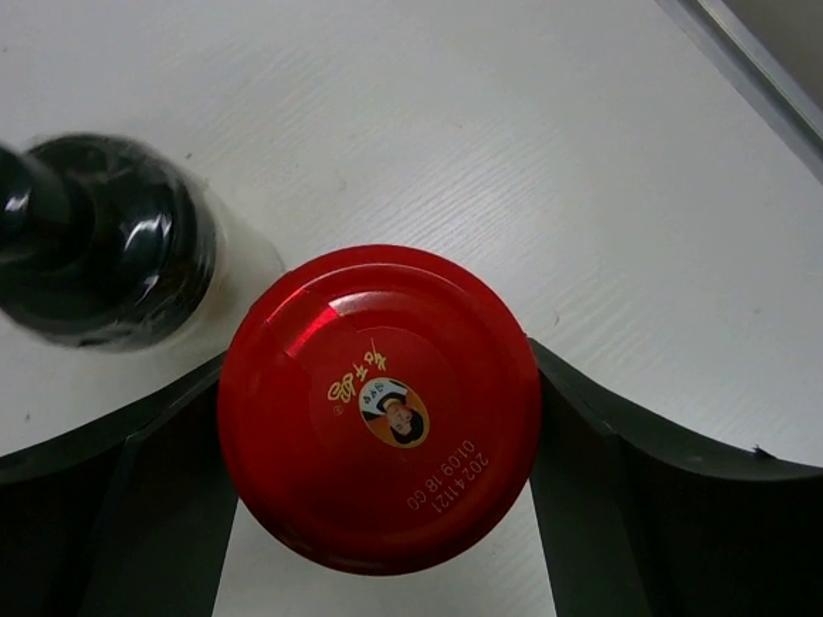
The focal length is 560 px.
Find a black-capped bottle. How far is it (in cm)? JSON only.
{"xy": [94, 241], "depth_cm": 13.0}
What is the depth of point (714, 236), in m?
0.255
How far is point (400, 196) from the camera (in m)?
0.258
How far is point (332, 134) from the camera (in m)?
0.262
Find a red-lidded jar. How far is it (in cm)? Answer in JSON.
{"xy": [380, 383], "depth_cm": 10.4}
